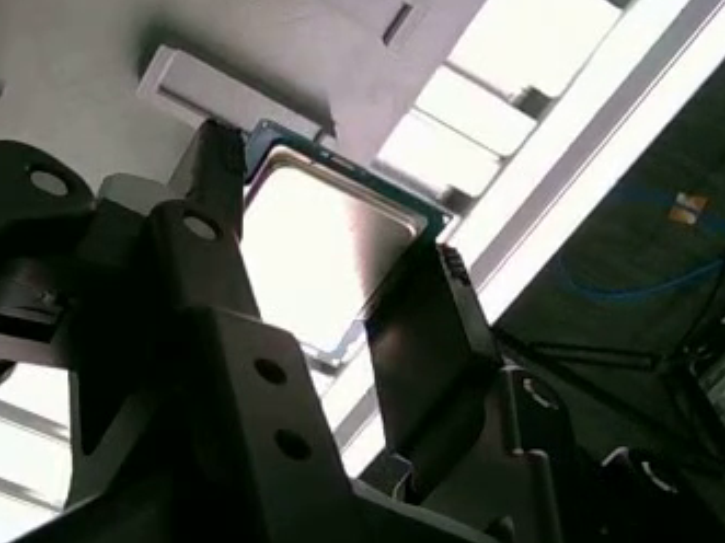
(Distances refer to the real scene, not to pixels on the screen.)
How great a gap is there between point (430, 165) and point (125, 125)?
0.322ft

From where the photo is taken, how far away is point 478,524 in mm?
102

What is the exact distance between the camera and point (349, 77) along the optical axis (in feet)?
0.847

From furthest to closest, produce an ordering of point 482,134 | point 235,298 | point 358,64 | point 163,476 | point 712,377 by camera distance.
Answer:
point 712,377 > point 482,134 > point 358,64 > point 235,298 > point 163,476

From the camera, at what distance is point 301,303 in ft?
0.505

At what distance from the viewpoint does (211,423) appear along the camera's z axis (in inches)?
3.16

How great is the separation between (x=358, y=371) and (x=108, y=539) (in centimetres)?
26.2

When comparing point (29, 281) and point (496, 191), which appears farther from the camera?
point (496, 191)

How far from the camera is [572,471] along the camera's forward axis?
0.102 meters

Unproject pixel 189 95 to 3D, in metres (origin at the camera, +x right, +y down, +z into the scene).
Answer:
(-0.050, -0.051, 0.246)

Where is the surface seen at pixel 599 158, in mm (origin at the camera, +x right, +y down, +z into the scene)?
(75, -36, 291)

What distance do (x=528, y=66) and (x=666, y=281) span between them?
47.92 inches

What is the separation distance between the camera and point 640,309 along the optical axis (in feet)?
4.714

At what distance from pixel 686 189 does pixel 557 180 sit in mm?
1114

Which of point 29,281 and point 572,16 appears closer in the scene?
point 29,281

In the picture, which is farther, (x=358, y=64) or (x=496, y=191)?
(x=496, y=191)

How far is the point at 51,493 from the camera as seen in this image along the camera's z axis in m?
0.347

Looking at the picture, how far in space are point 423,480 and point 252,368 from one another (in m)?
0.047

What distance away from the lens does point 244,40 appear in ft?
0.812

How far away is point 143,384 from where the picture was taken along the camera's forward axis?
0.313ft

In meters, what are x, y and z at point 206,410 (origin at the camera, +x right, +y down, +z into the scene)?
(-0.015, 0.013, 0.082)

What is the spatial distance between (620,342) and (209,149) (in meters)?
1.408

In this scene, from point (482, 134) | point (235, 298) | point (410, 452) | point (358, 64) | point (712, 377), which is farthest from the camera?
point (712, 377)
